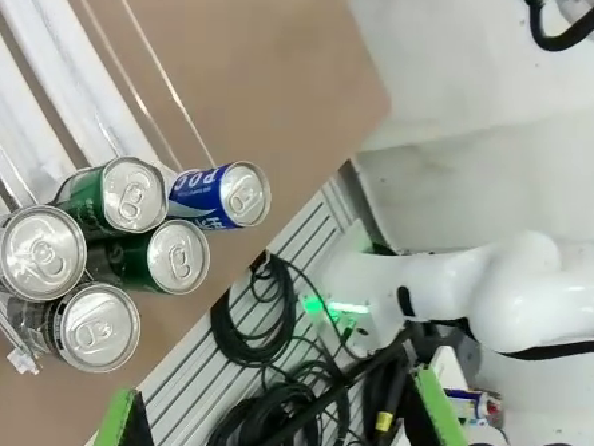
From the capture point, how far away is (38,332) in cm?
27.7

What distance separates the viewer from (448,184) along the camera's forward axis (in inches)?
76.63

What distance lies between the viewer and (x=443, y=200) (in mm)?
2006

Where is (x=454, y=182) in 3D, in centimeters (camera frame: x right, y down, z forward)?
(64.6, -16.8, 192.5)

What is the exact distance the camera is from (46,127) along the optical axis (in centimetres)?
38.1

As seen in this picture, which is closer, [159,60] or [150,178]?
[150,178]

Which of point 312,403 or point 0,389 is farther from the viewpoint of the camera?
point 312,403

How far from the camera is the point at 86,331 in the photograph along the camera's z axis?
263 millimetres

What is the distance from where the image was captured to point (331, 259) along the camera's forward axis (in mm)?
882

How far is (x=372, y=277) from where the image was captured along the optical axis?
0.815 metres

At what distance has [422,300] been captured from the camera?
0.745 metres

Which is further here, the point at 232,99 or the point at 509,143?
the point at 509,143

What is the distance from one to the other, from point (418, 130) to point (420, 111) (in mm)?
85

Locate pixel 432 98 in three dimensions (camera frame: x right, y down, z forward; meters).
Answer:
(0.521, -0.480, 1.778)

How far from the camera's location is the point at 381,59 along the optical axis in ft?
5.959

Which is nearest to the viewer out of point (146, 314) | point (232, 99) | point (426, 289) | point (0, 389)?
point (0, 389)

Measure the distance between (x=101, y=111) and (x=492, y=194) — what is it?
173.0 centimetres

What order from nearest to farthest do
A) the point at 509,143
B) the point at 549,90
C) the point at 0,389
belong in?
the point at 0,389
the point at 549,90
the point at 509,143

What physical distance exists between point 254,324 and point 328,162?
0.275m

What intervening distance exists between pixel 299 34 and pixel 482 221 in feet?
5.008

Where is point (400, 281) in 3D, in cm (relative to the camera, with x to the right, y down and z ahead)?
(16.9, 9.5, 77.6)

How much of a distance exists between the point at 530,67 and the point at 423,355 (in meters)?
1.056

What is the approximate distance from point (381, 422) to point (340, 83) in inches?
26.21
